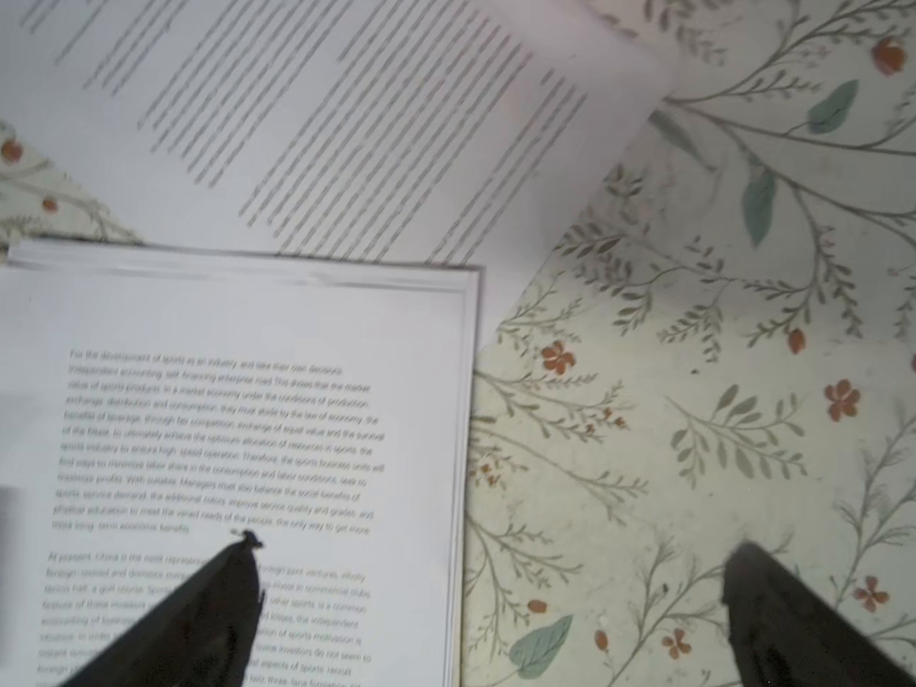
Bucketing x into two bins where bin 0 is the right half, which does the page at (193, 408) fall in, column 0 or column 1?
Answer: column 1
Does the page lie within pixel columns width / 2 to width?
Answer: no
